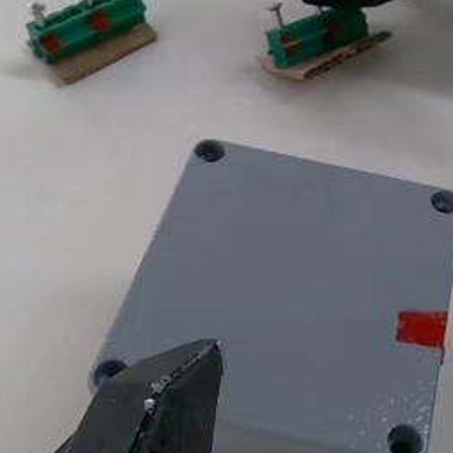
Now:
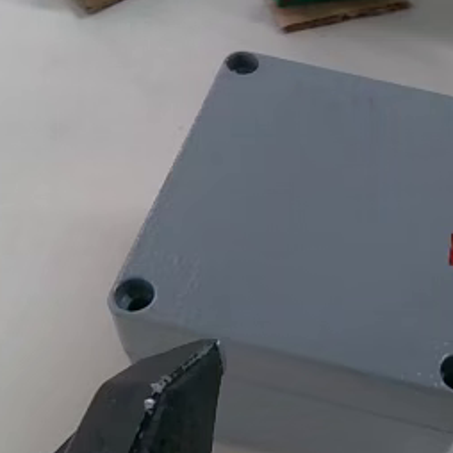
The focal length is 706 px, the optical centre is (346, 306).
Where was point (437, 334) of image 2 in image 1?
[384, 406]
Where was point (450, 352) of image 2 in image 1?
[396, 422]
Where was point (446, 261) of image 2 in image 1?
[393, 338]
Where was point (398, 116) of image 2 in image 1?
[351, 200]
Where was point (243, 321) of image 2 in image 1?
hidden
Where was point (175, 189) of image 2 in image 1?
[149, 276]
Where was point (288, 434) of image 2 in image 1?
out of view
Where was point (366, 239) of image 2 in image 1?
[321, 319]
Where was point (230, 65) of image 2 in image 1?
[199, 152]
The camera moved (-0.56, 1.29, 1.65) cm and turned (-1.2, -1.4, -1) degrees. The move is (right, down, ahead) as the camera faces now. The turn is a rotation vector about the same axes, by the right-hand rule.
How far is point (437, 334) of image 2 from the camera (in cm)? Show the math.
Same point in image 1: (384, 406)
Lens distortion: small
Without the rotation = (384, 406) rotated by (1.2, 1.4, 1) degrees = (400, 392)
Parallax in y = 392 − 334 = 58 px
Pixels from centre = 392 − 306 = 86 px
Depth = (focal length × move down − pixels from centre × move ahead) ÷ parallax = (706 × 1.29 − 86 × 1.65) ÷ 58 = (910.74 − 141.9) ÷ 58 = 768.84 ÷ 58 = 13.3 cm
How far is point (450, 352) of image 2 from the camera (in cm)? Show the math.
Same point in image 1: (396, 422)
Lens distortion: small
Without the rotation = (396, 422) rotated by (1.2, 1.4, 1) degrees = (411, 408)
Parallax in y = 408 − 352 = 56 px
Pixels from centre = 408 − 306 = 102 px
Depth = (focal length × move down − pixels from centre × move ahead) ÷ parallax = (706 × 1.29 − 102 × 1.65) ÷ 56 = (910.74 − 168.3) ÷ 56 = 742.44 ÷ 56 = 13.3 cm
